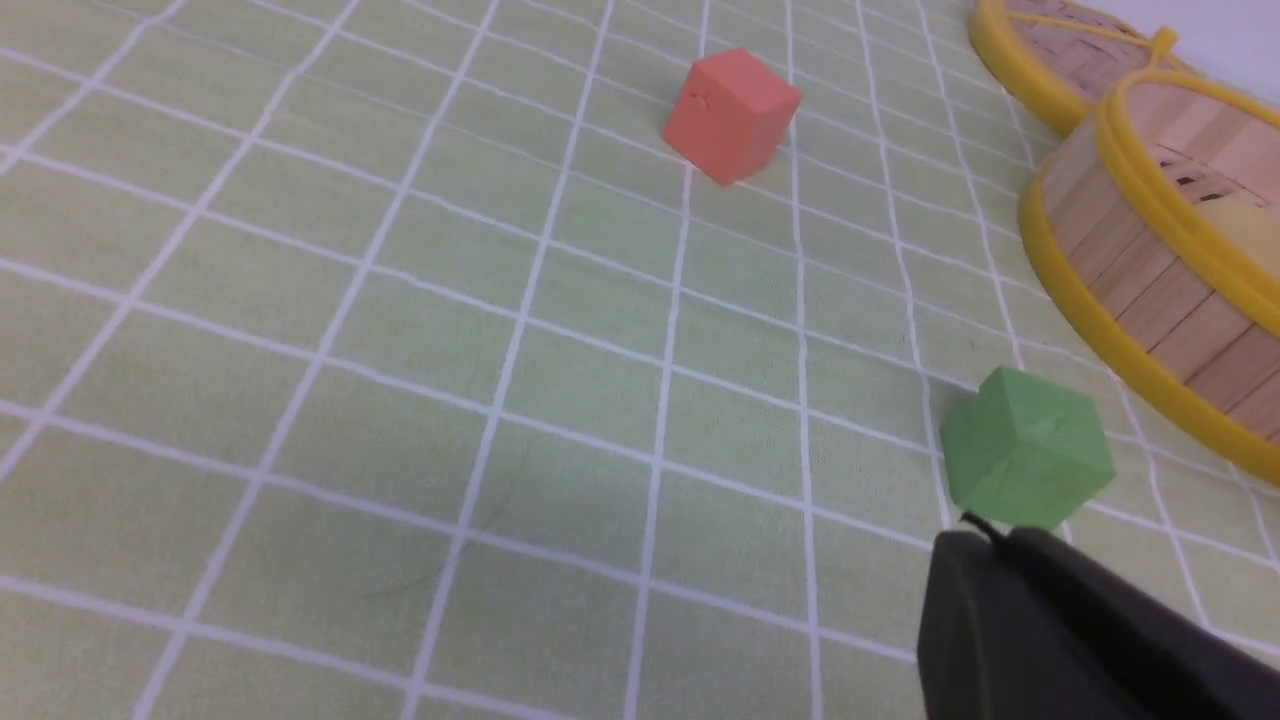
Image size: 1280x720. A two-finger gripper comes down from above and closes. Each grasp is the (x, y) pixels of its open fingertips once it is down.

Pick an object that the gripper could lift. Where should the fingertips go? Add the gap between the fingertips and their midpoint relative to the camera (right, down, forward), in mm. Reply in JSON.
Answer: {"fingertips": [[669, 95], [774, 178]], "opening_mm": 58, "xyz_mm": [32, -97, 374]}

